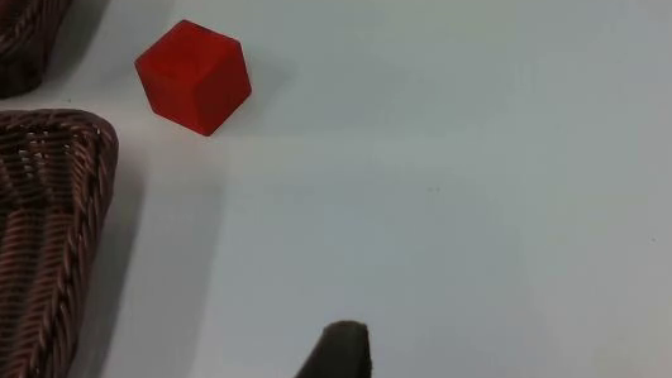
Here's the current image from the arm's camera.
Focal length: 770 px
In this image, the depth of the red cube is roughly 497 millimetres.
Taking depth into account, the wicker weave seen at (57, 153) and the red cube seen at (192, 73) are 95 millimetres apart.
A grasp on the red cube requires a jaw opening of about 74 millimetres.
